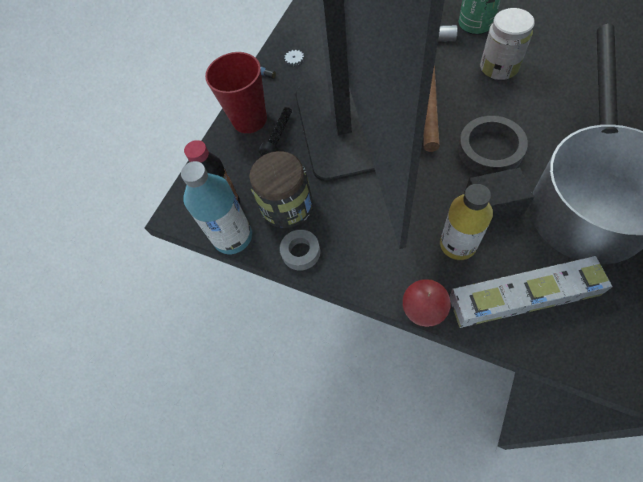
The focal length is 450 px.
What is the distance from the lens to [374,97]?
494mm

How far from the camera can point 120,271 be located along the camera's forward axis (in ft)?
5.04

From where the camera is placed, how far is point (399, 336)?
1.34m

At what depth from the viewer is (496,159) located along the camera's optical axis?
0.72m

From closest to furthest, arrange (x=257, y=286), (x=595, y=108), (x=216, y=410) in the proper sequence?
1. (x=595, y=108)
2. (x=216, y=410)
3. (x=257, y=286)

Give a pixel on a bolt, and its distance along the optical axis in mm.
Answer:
[276, 133], 758 mm

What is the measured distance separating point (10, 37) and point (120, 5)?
21.85 inches

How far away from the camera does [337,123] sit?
2.399ft

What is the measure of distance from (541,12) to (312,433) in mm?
1142

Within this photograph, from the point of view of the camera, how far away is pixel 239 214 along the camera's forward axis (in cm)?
63.6

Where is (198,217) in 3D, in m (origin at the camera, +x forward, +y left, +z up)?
(0.589, 0.162, 0.031)

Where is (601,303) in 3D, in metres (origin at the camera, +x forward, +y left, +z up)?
(0.598, -0.376, -0.084)

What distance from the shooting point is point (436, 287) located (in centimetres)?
57.5

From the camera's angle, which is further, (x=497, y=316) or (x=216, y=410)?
(x=216, y=410)

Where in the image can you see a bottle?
[467,222]

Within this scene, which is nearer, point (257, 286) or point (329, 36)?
point (329, 36)

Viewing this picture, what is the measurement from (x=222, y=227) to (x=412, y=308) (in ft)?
0.92

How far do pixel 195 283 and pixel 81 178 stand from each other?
2.270 ft

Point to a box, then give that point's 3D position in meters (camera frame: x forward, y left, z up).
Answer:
(529,292), at (0.580, -0.270, -0.066)

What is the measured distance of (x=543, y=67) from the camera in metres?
0.79

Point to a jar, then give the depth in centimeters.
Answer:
(507,43), 71.9 centimeters
